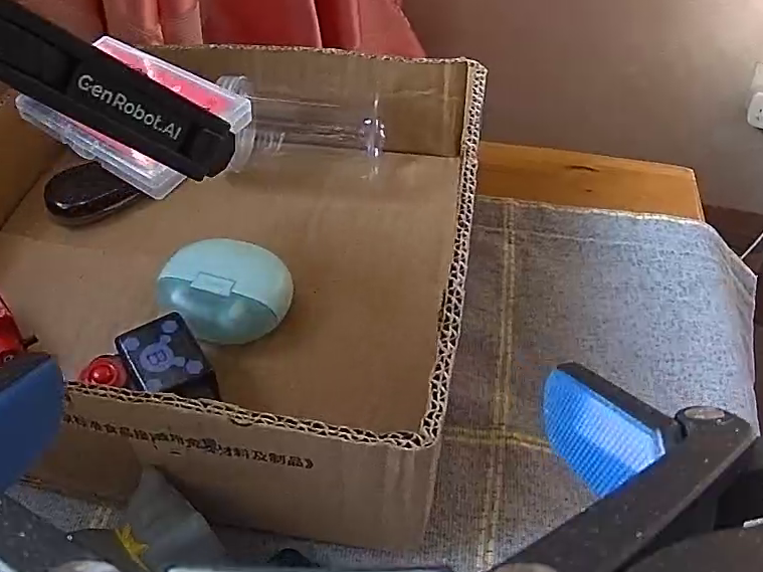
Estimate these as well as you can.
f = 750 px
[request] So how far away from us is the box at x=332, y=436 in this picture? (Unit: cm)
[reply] 20.7 centimeters
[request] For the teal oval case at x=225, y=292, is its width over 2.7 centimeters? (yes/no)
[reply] yes
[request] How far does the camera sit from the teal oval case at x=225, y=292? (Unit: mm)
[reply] 311 millimeters
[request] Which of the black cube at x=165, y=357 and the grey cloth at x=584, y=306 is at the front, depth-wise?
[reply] the black cube
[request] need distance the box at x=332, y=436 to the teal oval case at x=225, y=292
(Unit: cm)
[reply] 11.5 centimeters
